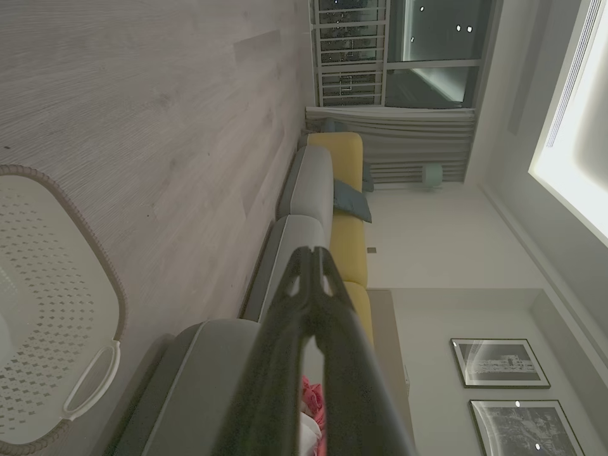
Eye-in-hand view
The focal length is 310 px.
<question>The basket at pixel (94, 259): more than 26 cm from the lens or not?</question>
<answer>yes</answer>
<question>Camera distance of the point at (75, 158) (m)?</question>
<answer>0.588 m</answer>
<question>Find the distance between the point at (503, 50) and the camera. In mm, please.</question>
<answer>3524 mm</answer>
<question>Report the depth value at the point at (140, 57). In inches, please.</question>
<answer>30.5 in</answer>
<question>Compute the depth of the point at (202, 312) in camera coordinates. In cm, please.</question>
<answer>111.6 cm</answer>
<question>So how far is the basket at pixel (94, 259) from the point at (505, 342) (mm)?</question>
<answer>3480 mm</answer>
